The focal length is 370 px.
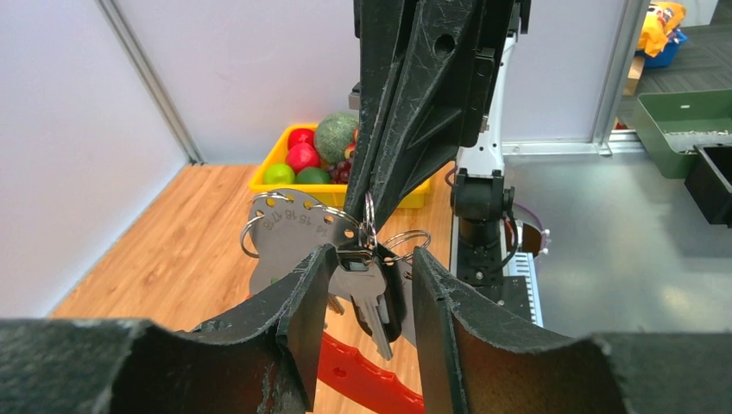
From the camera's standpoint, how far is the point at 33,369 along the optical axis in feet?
0.101

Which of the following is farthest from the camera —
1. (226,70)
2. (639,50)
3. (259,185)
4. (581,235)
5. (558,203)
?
(639,50)

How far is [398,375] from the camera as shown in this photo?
493 millimetres

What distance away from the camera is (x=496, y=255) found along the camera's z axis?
60.3 centimetres

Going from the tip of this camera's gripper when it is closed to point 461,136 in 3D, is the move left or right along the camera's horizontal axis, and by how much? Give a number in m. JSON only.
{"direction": "right", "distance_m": 0.047}

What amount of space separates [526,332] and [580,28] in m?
0.773

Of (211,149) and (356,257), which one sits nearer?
(356,257)

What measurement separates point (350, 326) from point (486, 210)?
262 mm

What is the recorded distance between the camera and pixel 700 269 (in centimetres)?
53.6

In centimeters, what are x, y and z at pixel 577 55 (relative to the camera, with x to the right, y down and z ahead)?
(38.7, -29.3, 69.7)

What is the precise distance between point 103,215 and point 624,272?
988 millimetres

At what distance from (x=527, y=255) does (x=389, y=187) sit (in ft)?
1.698

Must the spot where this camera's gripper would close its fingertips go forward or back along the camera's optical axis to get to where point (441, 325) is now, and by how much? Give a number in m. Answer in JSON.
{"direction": "back", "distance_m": 0.065}

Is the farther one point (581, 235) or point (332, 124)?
point (332, 124)

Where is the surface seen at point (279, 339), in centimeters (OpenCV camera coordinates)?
(-1.8, 2.5, 7.1)

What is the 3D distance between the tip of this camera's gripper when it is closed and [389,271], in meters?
0.021

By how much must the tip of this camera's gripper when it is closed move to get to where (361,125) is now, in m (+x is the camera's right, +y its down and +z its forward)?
(-0.003, -0.053, 0.006)

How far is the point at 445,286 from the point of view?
0.102 meters

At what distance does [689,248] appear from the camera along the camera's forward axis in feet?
1.854

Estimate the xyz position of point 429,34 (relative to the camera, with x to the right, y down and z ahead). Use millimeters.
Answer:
(23, -70, 148)

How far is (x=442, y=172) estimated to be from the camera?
0.803 m

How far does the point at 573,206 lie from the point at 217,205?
0.734 m

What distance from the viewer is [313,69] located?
0.828 m

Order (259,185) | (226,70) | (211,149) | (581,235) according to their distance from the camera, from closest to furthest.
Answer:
1. (581,235)
2. (259,185)
3. (226,70)
4. (211,149)

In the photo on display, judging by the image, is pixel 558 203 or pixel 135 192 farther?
pixel 135 192

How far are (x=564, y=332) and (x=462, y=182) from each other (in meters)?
0.246

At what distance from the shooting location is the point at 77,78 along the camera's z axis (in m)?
0.736
